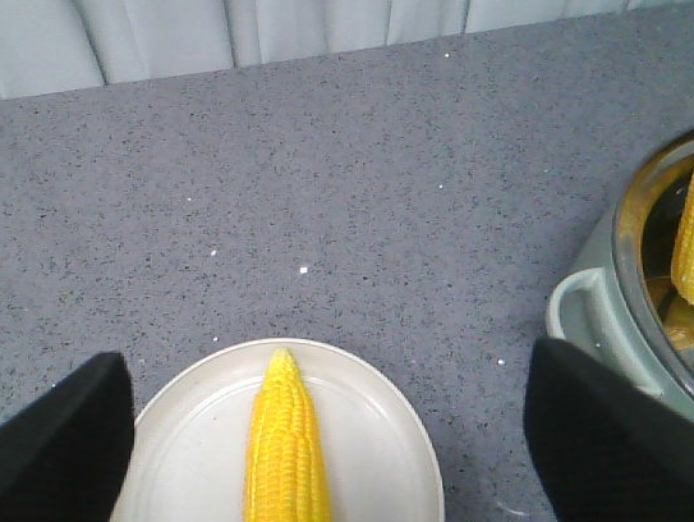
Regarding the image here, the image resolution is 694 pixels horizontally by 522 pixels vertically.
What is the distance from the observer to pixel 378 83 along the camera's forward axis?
0.615m

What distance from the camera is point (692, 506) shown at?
2.95 inches

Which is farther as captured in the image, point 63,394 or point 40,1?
point 40,1

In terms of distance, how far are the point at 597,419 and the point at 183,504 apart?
342 mm

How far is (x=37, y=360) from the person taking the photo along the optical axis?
0.449 metres

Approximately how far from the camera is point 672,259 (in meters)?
0.398

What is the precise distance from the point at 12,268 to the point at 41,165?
10.8 cm

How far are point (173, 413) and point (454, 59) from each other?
43.4cm

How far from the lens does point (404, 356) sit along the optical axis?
451 millimetres

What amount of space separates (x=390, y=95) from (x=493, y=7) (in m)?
0.146

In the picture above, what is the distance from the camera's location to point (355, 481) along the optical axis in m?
0.395

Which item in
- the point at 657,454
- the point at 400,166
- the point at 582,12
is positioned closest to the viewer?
the point at 657,454

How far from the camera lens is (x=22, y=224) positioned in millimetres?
518

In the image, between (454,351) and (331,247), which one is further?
(331,247)

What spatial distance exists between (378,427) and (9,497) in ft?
1.130

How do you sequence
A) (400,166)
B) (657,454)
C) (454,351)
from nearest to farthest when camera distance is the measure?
(657,454)
(454,351)
(400,166)

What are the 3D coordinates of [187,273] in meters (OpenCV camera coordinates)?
(-0.124, 0.010, 0.490)

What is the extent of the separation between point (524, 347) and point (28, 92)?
50.6cm

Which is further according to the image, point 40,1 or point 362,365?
point 40,1

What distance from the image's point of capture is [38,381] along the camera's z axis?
440 mm

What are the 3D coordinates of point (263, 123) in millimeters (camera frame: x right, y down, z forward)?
(-78, -128, 585)

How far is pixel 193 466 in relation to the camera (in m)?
0.399

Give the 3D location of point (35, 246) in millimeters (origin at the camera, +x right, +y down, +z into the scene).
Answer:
(-250, -12, 506)
